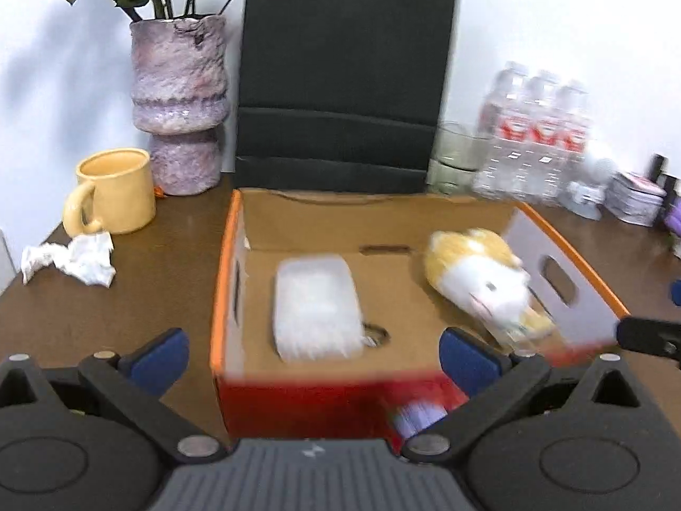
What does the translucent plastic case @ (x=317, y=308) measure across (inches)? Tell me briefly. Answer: For the translucent plastic case @ (x=317, y=308), the width is 2.6 in.
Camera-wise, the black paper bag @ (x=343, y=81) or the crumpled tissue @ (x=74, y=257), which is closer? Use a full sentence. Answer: In the comparison between the black paper bag @ (x=343, y=81) and the crumpled tissue @ (x=74, y=257), the closer to the camera is the crumpled tissue.
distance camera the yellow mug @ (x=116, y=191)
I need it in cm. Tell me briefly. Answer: The yellow mug @ (x=116, y=191) is at a depth of 40.4 cm.
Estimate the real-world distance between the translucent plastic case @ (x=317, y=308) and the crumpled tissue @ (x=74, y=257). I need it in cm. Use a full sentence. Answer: The crumpled tissue @ (x=74, y=257) lies at a distance from the translucent plastic case @ (x=317, y=308) of about 26.7 cm.
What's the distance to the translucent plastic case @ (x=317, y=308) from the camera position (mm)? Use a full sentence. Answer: Seen from the camera, the translucent plastic case @ (x=317, y=308) lies at a depth of 285 mm.
